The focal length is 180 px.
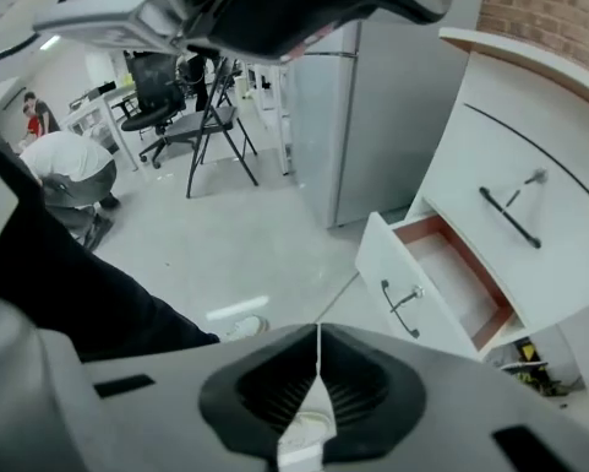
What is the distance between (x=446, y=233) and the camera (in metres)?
0.410

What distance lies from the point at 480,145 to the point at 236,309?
80.4cm

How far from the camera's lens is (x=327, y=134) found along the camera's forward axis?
53.0 centimetres

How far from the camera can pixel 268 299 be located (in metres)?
0.688

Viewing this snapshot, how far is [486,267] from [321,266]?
59.3cm

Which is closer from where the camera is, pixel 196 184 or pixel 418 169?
pixel 418 169

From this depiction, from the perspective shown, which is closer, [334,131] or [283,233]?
[334,131]

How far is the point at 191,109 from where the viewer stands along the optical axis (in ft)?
8.366

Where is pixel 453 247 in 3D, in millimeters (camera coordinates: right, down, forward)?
(431, 34, 398)

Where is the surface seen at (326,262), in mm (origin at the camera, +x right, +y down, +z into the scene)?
(132, 114, 763)

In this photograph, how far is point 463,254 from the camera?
0.371m

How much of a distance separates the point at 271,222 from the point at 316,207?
0.788ft

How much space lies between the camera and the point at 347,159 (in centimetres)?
57.5

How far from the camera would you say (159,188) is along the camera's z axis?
4.066ft

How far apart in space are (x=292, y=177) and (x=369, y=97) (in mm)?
772

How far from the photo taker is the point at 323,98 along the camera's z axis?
46.9 cm

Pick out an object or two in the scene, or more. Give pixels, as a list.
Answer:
- dark handle [398, 310]

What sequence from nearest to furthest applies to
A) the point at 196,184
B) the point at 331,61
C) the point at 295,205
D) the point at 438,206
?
the point at 438,206 < the point at 331,61 < the point at 295,205 < the point at 196,184
